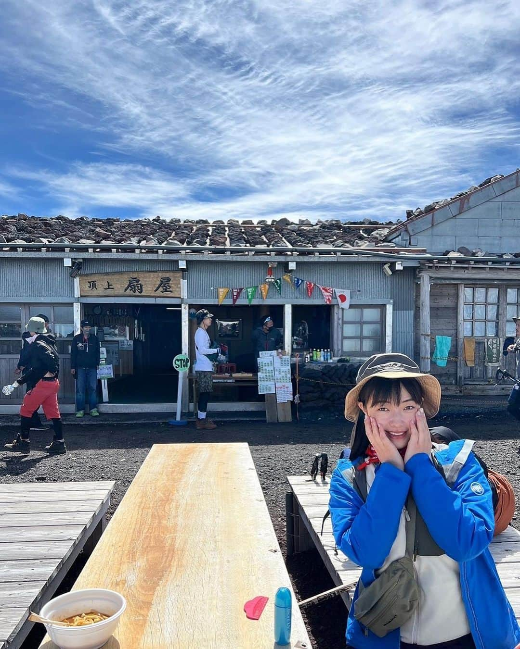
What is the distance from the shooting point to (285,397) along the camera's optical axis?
396 inches

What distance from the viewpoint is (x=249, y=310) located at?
48.5 ft

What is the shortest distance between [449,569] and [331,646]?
6.08 ft

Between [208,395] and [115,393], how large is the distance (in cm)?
379

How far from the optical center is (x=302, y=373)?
10.3 m

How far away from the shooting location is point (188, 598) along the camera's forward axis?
2.32 meters

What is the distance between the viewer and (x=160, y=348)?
55.3 feet

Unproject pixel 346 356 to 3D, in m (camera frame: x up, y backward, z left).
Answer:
(-0.65, -10.86, -1.76)

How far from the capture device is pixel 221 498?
11.9ft

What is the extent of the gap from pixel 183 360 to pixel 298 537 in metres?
5.86

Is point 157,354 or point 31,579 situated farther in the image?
point 157,354

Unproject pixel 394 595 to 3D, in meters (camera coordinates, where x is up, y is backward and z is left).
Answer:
(-0.93, -1.84, -0.46)

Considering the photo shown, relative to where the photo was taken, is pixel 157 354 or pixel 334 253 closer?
pixel 334 253

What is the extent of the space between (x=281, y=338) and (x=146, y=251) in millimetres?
3168

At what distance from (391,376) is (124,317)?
43.3 feet

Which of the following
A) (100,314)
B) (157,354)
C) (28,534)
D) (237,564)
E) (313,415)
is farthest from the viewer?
(157,354)

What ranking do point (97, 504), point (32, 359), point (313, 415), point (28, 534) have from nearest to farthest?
point (28, 534) → point (97, 504) → point (32, 359) → point (313, 415)

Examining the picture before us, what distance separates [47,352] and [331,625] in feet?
17.4

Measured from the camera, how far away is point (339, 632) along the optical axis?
353 centimetres

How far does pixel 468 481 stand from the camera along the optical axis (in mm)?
2004

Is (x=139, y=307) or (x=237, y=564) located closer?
(x=237, y=564)

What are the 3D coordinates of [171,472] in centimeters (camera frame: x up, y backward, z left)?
(-118, -426, 71)

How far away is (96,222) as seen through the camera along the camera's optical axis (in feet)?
46.0
